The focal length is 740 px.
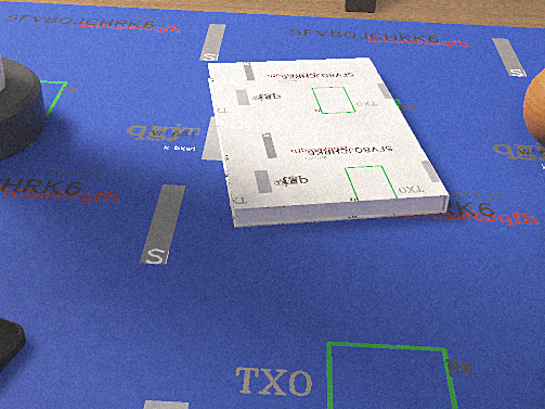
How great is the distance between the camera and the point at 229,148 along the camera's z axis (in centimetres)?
49.5

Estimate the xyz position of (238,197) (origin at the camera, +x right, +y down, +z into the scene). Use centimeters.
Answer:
(-2.0, -0.4, 45.0)

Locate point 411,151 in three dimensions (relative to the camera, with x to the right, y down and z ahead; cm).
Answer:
(9.4, -3.6, 49.9)

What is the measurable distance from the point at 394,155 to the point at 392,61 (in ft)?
0.582

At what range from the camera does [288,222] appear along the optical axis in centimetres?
45.3

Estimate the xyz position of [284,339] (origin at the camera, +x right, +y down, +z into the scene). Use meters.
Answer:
(0.006, 0.068, 0.376)

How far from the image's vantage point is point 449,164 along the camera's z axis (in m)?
0.513

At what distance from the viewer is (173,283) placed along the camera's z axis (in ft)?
1.336

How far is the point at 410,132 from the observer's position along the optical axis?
1.701ft

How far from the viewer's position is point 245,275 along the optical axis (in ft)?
1.360

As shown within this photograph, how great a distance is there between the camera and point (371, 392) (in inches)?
13.79

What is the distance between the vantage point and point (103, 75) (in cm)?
60.5

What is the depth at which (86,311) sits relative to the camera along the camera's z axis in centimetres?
38.8
